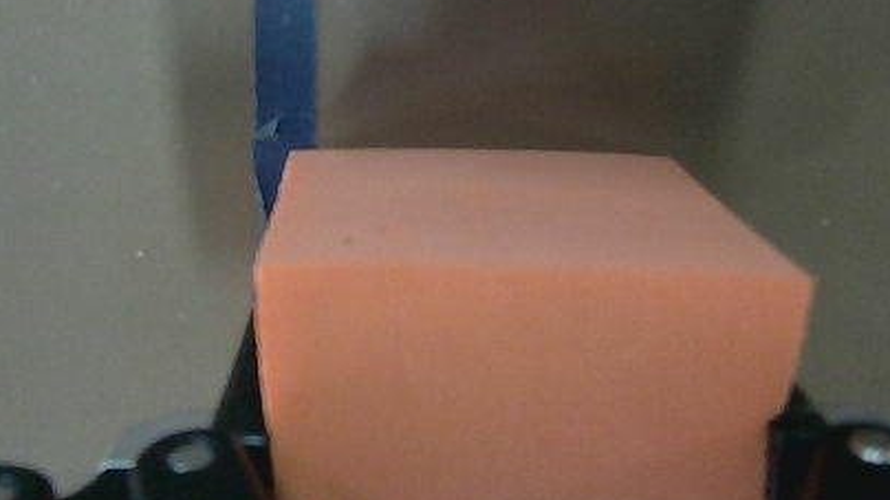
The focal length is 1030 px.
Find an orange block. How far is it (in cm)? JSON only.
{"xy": [532, 353], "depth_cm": 10.9}
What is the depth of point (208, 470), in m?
0.10
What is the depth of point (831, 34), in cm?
16.5
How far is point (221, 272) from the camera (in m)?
0.18
